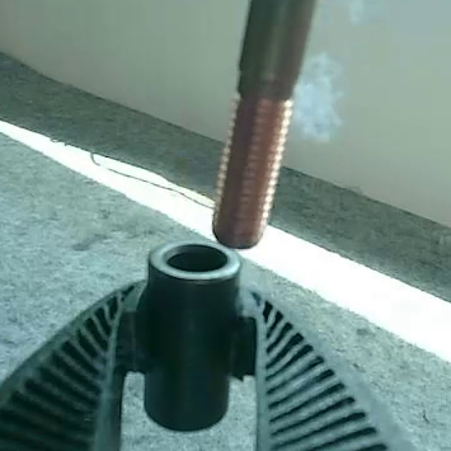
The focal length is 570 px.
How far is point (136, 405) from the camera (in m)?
0.279
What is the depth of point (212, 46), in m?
0.562
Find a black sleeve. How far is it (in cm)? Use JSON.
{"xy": [188, 339], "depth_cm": 11.3}
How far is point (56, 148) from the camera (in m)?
0.532
